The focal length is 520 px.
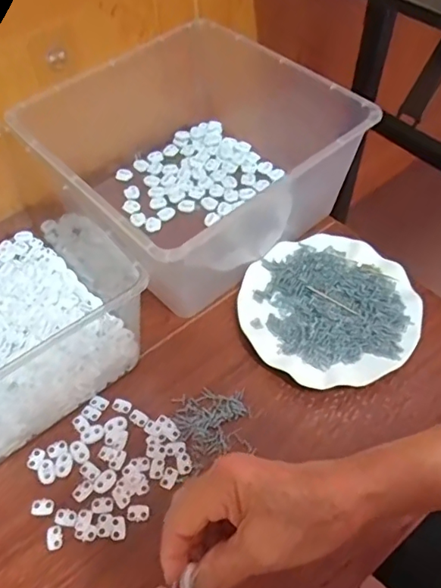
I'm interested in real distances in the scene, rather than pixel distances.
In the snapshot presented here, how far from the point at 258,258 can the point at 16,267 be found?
287 mm

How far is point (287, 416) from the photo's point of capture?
0.512 meters

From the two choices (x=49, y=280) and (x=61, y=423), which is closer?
(x=61, y=423)

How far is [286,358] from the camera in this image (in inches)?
20.75

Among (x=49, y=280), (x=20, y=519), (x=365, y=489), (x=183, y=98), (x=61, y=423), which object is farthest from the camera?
(x=183, y=98)

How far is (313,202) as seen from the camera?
0.672m

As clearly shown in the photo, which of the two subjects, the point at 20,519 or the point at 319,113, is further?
the point at 319,113

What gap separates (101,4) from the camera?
1.971 ft

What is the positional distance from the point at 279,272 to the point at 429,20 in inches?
12.25

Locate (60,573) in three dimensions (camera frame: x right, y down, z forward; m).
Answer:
(-0.132, 0.231, 0.432)

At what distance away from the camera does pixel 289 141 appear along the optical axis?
67.4 cm

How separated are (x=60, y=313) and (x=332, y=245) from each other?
0.313 metres

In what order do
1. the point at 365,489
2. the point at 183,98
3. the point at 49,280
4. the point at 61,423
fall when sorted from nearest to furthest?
the point at 365,489
the point at 61,423
the point at 49,280
the point at 183,98

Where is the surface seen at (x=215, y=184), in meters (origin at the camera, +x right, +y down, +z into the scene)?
(-0.007, -0.147, 0.697)

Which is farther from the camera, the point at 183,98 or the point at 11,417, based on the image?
the point at 183,98

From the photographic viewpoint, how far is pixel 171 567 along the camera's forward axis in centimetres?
31.2

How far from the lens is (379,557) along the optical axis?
429 millimetres

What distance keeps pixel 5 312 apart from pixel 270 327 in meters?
0.289

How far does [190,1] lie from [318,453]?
1.924 ft

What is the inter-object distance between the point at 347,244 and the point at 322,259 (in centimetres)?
4.0

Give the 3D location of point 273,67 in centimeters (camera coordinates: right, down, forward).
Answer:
(6.6, -27.9, 64.2)

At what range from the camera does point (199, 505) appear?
302 millimetres

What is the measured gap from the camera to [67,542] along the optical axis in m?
0.446
